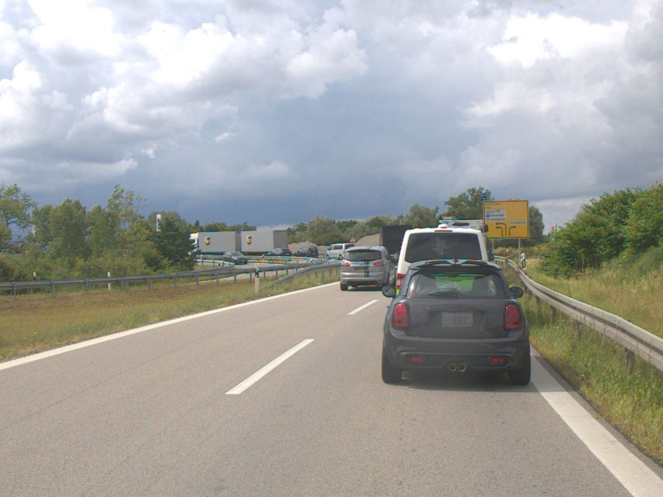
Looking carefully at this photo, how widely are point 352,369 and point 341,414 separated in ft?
10.7

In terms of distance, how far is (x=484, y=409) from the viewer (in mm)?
8626

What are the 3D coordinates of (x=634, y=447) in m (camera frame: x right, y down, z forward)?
(2.39, 1.50, 6.88)

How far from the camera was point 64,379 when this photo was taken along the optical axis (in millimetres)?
10776

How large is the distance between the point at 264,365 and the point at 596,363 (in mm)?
4330

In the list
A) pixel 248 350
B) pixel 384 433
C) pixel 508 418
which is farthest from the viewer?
pixel 248 350

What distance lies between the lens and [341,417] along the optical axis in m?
8.12

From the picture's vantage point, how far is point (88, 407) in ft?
29.1

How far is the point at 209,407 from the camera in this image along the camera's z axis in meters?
8.73

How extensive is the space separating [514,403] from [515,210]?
70967 mm

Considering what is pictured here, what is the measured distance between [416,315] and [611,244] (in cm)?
4643

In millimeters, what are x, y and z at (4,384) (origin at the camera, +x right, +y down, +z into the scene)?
(-3824, 1513, 10360)

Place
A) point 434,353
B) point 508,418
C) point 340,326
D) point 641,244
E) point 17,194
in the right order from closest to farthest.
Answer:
point 508,418
point 434,353
point 340,326
point 641,244
point 17,194

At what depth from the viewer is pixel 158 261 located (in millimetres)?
74464

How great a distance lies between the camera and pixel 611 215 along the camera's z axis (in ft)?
183

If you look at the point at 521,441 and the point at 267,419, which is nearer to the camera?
the point at 521,441

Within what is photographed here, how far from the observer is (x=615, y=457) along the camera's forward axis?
6593 mm

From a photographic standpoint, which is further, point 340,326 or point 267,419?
point 340,326

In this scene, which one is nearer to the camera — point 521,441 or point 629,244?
point 521,441

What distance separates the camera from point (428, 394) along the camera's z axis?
9684mm

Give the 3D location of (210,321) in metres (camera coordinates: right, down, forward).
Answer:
(-2.71, 1.54, 19.66)

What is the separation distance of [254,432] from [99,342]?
806cm

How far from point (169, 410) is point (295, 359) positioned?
13.7 ft
